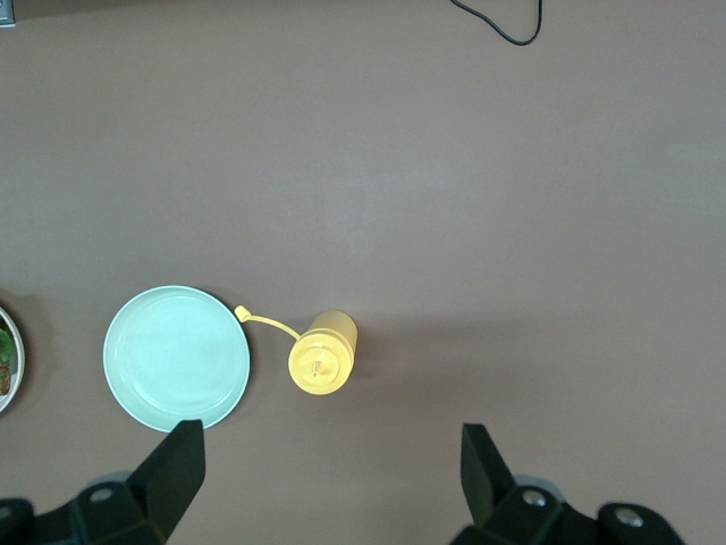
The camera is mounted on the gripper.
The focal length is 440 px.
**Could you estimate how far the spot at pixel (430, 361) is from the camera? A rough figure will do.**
Estimated at 59 centimeters.

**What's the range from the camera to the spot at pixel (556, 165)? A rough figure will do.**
Close to 57 centimeters.

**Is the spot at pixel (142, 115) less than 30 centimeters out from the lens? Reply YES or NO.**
NO

